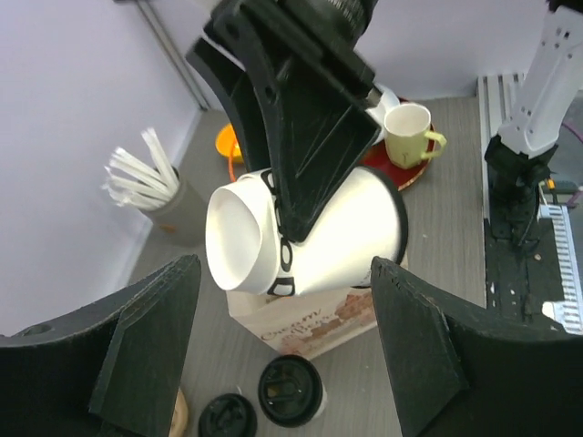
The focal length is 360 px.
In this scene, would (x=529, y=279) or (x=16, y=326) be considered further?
(x=16, y=326)

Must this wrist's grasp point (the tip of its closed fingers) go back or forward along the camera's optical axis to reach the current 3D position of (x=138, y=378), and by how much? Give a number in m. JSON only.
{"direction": "back", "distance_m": 0.060}

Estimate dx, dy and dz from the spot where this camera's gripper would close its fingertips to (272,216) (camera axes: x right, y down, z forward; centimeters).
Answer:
(-0.7, -2.0, 4.0)

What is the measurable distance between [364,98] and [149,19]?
0.837 m

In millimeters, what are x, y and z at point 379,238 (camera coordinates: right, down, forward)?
(54, 12, 223)

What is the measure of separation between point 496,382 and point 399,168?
0.705 m

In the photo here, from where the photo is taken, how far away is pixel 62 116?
0.666m

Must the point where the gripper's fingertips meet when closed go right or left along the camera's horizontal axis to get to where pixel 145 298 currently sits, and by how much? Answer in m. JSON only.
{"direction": "left", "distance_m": 0.037}

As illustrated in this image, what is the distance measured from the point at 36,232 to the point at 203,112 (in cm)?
55.6

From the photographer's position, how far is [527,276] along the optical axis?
565 millimetres

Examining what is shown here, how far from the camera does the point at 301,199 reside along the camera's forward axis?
0.199 meters

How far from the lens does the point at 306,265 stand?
204 millimetres

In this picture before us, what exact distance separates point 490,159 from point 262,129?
18.64 inches

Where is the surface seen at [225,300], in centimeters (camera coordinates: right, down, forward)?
(-12.9, 15.6, 69.2)

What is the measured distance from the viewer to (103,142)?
753 millimetres

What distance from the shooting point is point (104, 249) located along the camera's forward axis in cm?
76.7

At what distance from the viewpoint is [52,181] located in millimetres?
655

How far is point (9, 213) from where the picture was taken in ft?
1.932

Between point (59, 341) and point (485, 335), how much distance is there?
0.078 meters

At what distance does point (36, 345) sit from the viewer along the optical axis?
0.056m

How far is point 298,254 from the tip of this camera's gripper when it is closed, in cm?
5.5

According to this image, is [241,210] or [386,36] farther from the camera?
[386,36]

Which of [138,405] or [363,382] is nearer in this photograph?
[138,405]

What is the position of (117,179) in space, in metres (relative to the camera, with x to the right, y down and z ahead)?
(-0.322, -0.075, 0.656)

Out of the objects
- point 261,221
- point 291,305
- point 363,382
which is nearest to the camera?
point 261,221

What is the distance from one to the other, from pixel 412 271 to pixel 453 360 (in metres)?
0.577

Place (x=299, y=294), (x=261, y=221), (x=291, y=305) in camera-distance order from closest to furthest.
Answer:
(x=261, y=221)
(x=299, y=294)
(x=291, y=305)
